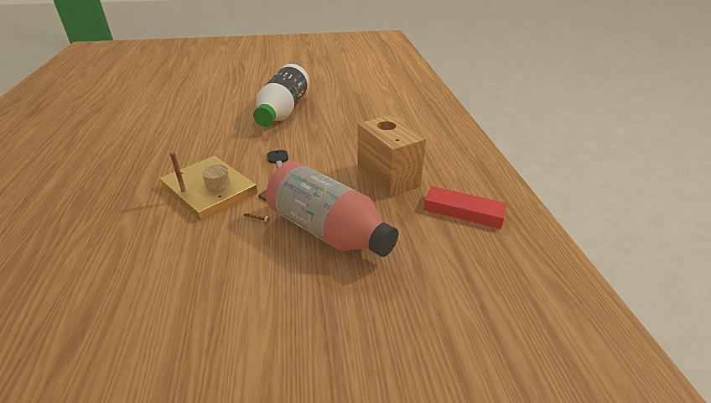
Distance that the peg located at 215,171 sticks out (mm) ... 16
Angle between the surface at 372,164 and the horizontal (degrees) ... 90
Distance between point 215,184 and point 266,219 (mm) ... 79
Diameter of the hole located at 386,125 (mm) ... 23
